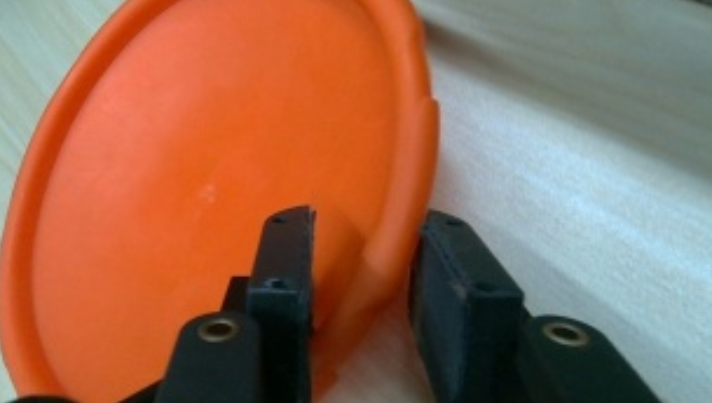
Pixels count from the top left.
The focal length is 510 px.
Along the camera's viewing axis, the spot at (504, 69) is 14 cm out.
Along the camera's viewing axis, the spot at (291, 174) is 13 cm out.
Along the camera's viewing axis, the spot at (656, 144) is 12 cm out.
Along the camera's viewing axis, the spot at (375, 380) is 12 cm out.
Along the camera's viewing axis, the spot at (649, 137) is 12 cm out.
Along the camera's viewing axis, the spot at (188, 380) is 6 cm out.
